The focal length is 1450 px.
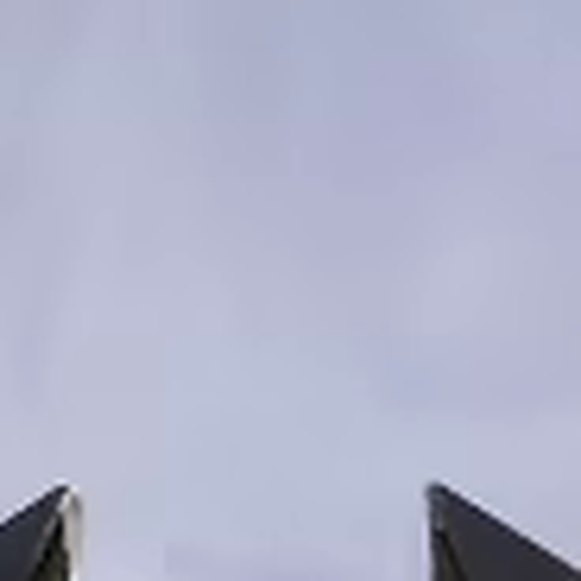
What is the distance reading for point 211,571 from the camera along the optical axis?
36.7cm

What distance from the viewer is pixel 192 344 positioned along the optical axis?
350 mm

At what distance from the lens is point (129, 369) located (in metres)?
0.360

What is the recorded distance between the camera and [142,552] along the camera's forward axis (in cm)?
37.4

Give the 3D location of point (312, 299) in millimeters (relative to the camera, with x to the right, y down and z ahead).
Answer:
(5, 2, 335)

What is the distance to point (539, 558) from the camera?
0.470 feet

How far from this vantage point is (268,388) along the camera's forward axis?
346 mm

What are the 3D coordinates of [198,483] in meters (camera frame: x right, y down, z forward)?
(-0.023, 0.048, 0.361)

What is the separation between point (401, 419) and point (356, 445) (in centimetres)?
1.3

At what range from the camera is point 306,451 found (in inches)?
13.65

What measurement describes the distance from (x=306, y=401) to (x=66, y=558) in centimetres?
18.9

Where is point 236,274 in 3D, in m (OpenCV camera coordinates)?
(-0.013, -0.004, 0.340)

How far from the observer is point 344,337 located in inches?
13.18

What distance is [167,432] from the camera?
0.361 metres
